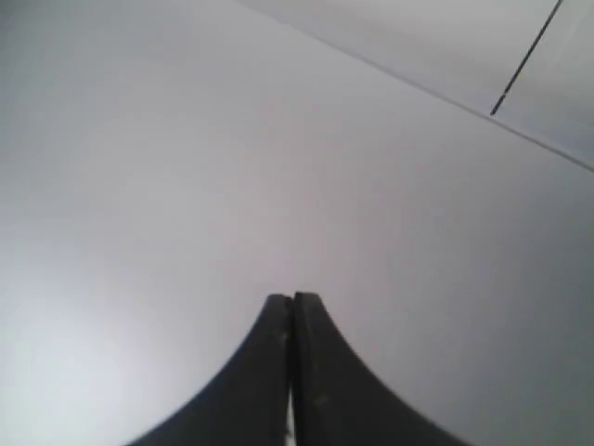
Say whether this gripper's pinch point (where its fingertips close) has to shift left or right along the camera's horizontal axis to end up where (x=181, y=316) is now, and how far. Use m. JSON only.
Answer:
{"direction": "left", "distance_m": 0.227}

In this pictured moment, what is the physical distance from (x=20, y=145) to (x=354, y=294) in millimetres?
793

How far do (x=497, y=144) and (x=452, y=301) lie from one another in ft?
1.103

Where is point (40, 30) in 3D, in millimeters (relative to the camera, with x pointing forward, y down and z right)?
(1080, -407, -597)

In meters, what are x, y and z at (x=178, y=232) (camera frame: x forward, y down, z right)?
(0.948, 0.059, -0.243)

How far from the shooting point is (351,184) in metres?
0.952

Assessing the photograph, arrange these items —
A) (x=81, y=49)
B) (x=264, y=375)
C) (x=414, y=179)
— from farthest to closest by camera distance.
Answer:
(x=81, y=49), (x=414, y=179), (x=264, y=375)

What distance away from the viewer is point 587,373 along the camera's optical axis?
84.3cm

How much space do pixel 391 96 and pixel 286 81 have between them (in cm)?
23.0

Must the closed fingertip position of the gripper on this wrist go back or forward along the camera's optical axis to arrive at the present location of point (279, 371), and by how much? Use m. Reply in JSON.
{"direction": "back", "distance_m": 0.038}

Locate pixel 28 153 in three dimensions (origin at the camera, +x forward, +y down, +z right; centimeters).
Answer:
(101.3, -11.1, -58.7)

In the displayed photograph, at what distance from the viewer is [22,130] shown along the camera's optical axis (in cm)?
102.7

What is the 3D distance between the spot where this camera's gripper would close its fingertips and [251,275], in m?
0.814

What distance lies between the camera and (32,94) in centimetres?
104.4

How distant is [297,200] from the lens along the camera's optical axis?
949 millimetres

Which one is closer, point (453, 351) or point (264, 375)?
point (264, 375)

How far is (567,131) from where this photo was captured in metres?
0.950

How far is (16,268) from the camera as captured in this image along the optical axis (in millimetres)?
960

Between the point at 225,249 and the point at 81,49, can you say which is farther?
the point at 81,49

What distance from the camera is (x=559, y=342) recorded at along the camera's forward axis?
86.1 cm

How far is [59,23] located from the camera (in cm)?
107.8

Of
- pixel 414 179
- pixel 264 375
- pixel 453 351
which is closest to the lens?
pixel 264 375

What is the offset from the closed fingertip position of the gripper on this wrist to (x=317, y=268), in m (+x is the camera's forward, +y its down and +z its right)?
(0.800, 0.097, 0.045)

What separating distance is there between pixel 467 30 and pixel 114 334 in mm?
932

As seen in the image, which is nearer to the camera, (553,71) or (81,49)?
(553,71)

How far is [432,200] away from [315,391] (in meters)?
0.903

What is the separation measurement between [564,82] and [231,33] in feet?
2.312
